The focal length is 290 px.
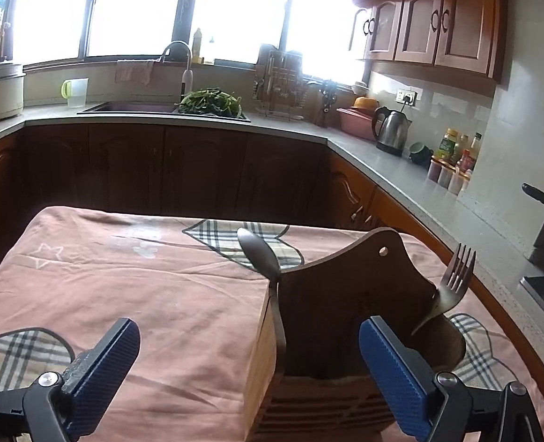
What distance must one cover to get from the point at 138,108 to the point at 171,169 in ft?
1.509

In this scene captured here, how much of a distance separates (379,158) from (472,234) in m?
0.610

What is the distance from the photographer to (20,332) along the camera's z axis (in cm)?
20.6

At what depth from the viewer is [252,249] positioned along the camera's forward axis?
155 millimetres

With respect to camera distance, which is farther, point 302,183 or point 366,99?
point 366,99

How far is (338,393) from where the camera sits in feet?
0.528

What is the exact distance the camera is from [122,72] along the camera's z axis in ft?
4.487

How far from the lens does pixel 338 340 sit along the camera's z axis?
0.205 metres

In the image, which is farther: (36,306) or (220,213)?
(220,213)

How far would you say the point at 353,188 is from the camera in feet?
3.404

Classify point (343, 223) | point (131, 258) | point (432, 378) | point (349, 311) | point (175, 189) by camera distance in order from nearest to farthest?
point (432, 378) < point (349, 311) < point (131, 258) < point (343, 223) < point (175, 189)

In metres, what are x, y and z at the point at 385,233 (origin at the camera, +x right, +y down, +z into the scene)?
(0.079, 0.008, 0.189)

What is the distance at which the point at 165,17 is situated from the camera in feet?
4.725

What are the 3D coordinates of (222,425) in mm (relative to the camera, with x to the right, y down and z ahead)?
(-40, 177, 202)

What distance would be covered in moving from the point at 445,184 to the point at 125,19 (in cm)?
204.1

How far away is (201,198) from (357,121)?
3.221 feet

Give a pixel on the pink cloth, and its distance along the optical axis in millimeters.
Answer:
(166, 306), 310 millimeters

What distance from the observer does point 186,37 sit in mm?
1524
